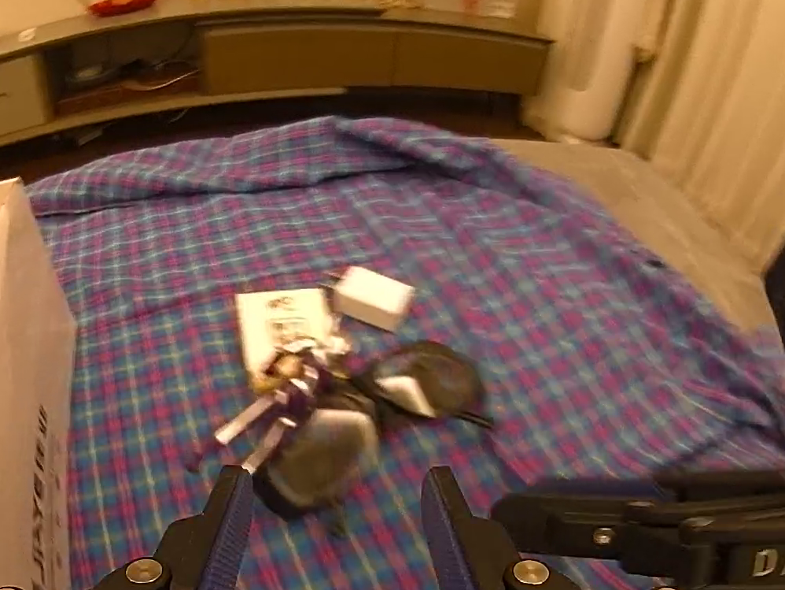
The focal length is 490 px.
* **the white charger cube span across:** 3.4 cm.
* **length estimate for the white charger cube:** 5.2 cm.
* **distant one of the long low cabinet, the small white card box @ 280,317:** The long low cabinet.
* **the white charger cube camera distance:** 30.6 cm.
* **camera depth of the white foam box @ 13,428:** 16.9 cm.
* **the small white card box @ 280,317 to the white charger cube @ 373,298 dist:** 6.2 cm.
